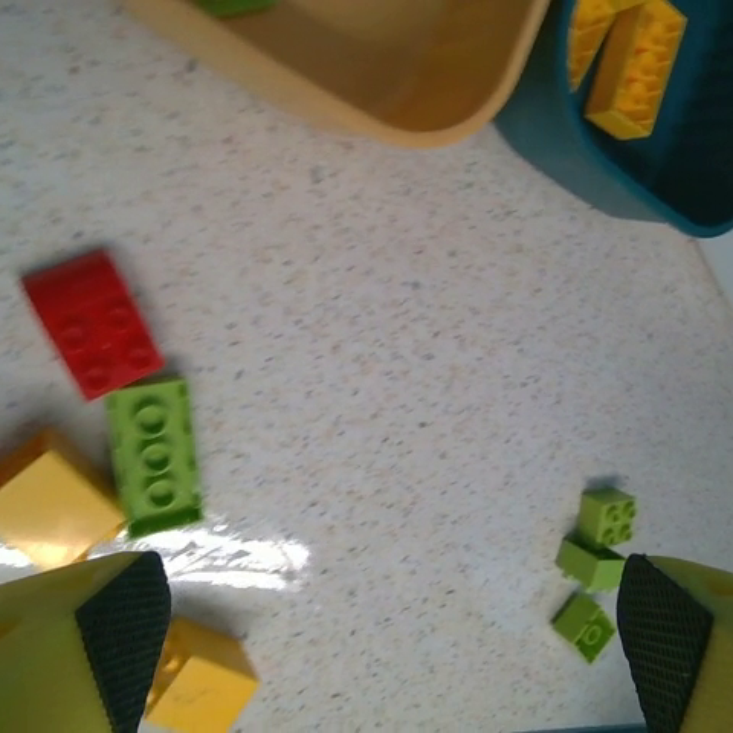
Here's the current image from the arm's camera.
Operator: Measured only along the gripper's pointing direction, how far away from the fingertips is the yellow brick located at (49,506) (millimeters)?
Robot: approx. 91 mm
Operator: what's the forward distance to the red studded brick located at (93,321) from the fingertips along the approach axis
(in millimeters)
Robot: approx. 127 mm
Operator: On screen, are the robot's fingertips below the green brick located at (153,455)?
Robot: yes
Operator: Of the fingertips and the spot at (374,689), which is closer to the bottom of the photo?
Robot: the spot at (374,689)
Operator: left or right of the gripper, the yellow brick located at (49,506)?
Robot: left
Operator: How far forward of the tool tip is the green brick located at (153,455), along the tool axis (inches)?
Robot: approx. 5.1 in
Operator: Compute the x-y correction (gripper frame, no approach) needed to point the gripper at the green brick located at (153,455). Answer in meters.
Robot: left by 0.097 m / down by 0.069 m
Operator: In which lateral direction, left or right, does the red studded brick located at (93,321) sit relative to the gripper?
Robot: left
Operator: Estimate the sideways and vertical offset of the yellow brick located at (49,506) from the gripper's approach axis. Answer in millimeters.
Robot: left by 120 mm / down by 64 mm
